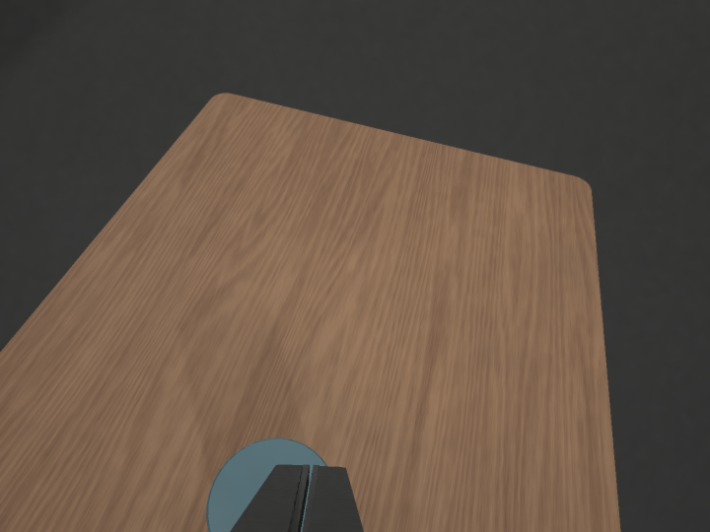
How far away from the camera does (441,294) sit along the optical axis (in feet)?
0.99

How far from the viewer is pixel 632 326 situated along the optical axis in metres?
0.30

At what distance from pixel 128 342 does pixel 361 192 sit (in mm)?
181

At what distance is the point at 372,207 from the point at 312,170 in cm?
5.5

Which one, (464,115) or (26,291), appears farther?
(464,115)

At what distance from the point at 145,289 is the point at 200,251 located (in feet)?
0.13

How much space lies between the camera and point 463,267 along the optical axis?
0.32 meters

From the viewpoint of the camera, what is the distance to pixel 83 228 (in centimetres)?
30.6

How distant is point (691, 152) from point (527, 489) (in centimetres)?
35.4

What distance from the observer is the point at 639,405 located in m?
0.27

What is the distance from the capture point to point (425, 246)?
32.5 centimetres

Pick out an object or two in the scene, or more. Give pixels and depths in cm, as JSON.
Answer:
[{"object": "cylinder", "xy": [249, 478], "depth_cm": 17.1}]

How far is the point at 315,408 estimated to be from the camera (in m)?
0.25

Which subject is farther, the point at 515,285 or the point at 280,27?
the point at 280,27

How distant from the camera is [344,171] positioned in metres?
0.36

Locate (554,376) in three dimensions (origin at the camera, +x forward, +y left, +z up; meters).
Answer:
(0.273, -0.111, -0.062)

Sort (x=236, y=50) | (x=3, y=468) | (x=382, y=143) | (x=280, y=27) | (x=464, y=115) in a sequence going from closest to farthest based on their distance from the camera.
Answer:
(x=3, y=468)
(x=382, y=143)
(x=464, y=115)
(x=236, y=50)
(x=280, y=27)

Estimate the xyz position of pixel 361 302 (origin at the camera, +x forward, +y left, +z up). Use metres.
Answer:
(0.291, -0.004, -0.022)
